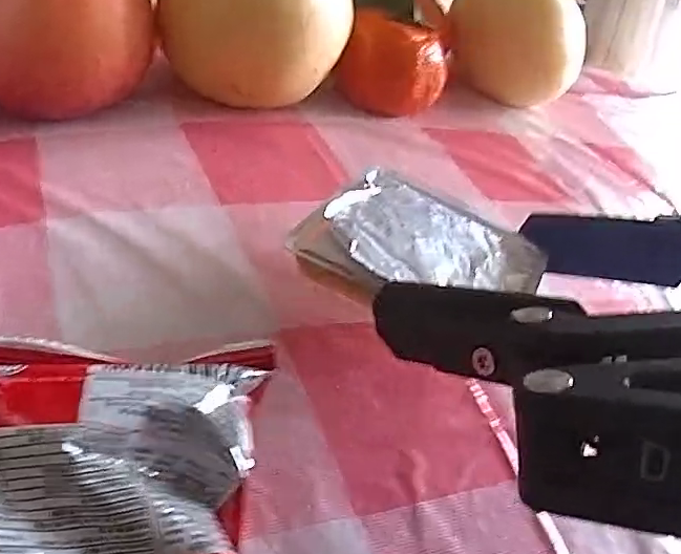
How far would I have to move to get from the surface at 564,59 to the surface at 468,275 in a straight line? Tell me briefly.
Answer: 22.1 centimetres
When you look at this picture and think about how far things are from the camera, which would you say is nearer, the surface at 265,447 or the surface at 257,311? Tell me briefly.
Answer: The surface at 265,447 sits closer.
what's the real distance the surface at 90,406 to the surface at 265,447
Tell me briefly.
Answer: Close to 5.0 centimetres.
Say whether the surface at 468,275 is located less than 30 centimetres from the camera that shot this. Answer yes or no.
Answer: yes
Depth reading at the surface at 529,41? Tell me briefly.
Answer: The depth is 31.5 centimetres.
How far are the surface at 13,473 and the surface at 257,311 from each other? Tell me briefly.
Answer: Somewhere around 9.1 centimetres.
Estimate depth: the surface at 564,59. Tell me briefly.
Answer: I'd estimate 32.2 centimetres.
